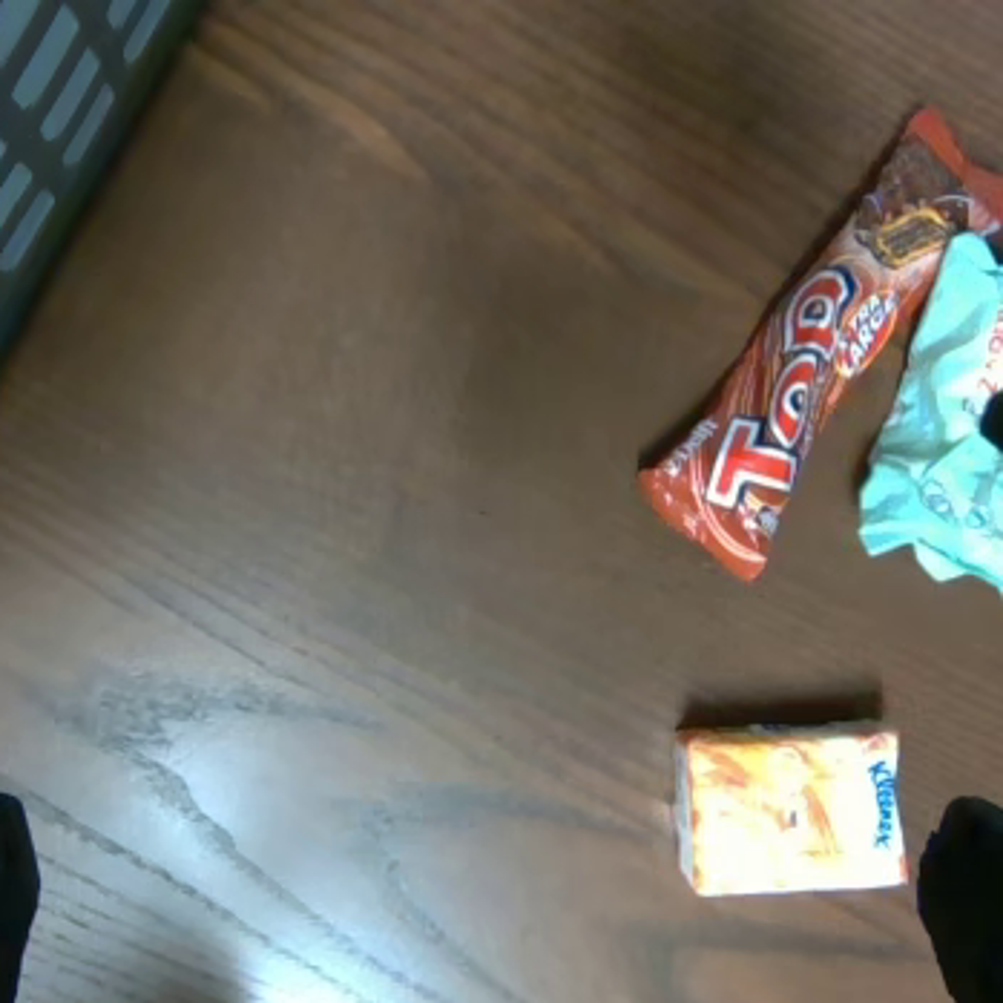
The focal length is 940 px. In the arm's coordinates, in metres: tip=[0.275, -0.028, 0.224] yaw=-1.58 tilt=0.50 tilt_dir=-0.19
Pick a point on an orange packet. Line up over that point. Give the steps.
Orange packet: pixel (719, 484)
Spot straight below the gripper: (405, 638)
Offset right in the picture ≈ 0.104 m
Offset up in the picture ≈ 0.054 m
Picture right, in the arm's axes = (cos(yaw), sin(yaw)) = (cos(-1.58), sin(-1.58)) = (-0.009, -1.000)
Picture up, in the arm's axes = (-sin(yaw), cos(yaw)) = (1.000, -0.009)
Move = offset right × picture right + offset up × picture up = 0.104 × (-0.009, -1.000) + 0.054 × (1.000, -0.009) = (0.053, -0.104) m
New position = tip + move = (0.275, -0.028) + (0.053, -0.104) = (0.328, -0.132) m
Length of the move = √(0.053² + (-0.104)²) = 0.117 m
Lined up before moving (within 0.02 m)? 0.117 ≥ 0.02, so no
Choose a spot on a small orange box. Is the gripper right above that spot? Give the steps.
Small orange box: pixel (791, 817)
Spot straight below the gripper: (405, 638)
Offset right in the picture ≈ 0.128 m
Offset up in the picture ≈ -0.056 m
Picture right, in the arm's axes = (cos(yaw), sin(yaw)) = (cos(-1.58), sin(-1.58)) = (-0.009, -1.000)
Picture up, in the arm's axes = (-sin(yaw), cos(yaw)) = (1.000, -0.009)
Move = offset right × picture right + offset up × picture up = 0.128 × (-0.009, -1.000) + (-0.056) × (1.000, -0.009) = (-0.057, -0.127) m
New position = tip + move = (0.275, -0.028) + (-0.057, -0.127) = (0.218, -0.155) m
Length of the move = √((-0.057)² + (-0.127)²) = 0.139 m
Lined up (within 0.02 m)? 0.139 ≥ 0.02, so no
